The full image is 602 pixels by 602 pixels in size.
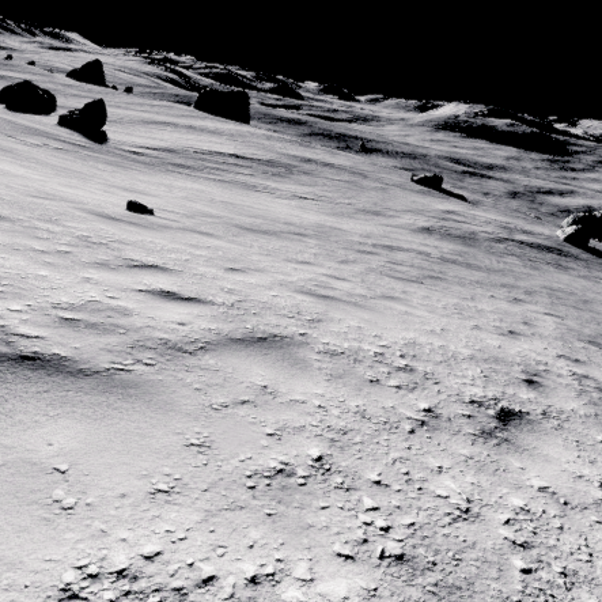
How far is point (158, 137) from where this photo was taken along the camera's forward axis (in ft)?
117

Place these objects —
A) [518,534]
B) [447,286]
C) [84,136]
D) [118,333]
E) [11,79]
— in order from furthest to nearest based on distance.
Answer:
[11,79], [84,136], [447,286], [118,333], [518,534]

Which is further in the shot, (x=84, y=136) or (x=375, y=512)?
(x=84, y=136)

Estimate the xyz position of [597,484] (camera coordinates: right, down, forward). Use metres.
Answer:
(2.09, 1.29, 2.84)

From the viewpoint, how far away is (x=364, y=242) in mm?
14205

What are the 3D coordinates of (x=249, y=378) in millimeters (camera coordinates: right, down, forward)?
(-352, 550, 3016)

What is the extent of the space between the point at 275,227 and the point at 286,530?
1176 cm

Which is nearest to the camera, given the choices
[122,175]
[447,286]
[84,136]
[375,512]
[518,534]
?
[375,512]

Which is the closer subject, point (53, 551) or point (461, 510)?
point (53, 551)

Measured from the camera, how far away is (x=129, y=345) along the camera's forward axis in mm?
3013

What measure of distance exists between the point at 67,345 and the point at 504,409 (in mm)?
3480

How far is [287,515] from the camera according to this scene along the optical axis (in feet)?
5.89

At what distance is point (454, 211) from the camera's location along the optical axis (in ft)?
98.3

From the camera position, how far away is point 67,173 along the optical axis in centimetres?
1349

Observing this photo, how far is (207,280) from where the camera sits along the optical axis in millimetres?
5308

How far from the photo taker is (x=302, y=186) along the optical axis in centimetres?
2605

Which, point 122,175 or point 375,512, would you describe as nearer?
point 375,512

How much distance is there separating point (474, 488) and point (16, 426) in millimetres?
2370

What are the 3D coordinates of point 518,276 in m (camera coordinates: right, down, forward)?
(7.48, -0.80, 14.68)

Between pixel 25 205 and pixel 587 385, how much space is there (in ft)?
26.8

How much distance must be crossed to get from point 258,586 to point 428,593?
0.68m

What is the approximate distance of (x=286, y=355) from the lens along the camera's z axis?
141 inches

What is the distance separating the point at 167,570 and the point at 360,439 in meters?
1.47
